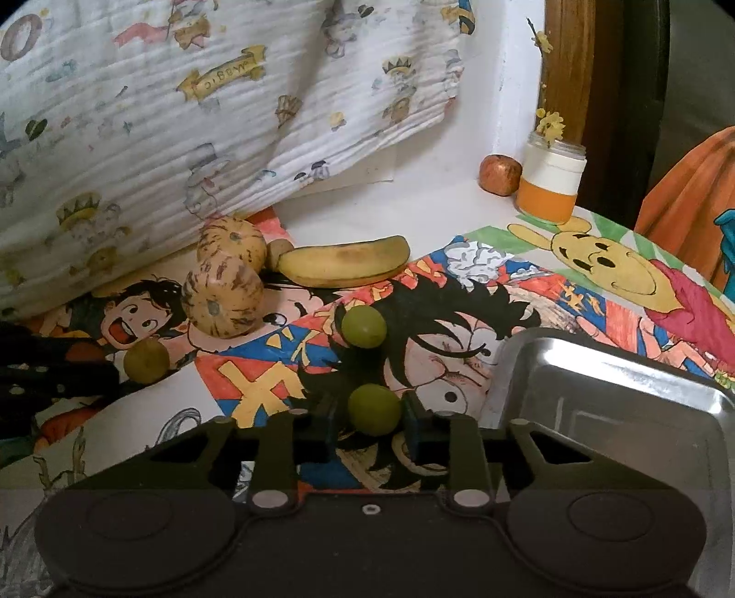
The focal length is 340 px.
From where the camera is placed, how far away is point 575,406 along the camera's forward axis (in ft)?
0.549

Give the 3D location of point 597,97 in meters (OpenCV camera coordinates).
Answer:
(0.341, -0.329, 0.351)

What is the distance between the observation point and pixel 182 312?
0.225 metres

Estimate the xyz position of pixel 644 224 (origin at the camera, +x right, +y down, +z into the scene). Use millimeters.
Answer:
(535, -181, 495)

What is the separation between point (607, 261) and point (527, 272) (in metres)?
0.143

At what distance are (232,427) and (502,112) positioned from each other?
0.554 metres

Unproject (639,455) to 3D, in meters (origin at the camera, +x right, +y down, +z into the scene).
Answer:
(0.149, 0.077, 0.135)

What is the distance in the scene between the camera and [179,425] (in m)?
0.147

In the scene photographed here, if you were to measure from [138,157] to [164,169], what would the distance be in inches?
0.92

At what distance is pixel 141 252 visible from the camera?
0.224 meters

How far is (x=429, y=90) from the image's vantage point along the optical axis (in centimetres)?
31.3

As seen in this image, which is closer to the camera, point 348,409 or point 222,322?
point 348,409

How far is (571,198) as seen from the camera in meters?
0.357

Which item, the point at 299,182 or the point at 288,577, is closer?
the point at 288,577

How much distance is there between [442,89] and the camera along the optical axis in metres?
0.324

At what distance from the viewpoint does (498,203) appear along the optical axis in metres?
0.423

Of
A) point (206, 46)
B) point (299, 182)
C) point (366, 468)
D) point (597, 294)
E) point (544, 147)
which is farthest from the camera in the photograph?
point (544, 147)

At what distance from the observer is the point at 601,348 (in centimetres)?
18.7

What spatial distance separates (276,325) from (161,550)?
0.184 m

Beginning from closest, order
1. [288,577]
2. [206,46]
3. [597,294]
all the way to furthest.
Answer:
[288,577]
[206,46]
[597,294]

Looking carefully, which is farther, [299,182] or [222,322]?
[299,182]

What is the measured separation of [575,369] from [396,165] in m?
0.308

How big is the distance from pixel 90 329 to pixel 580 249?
18.97 inches
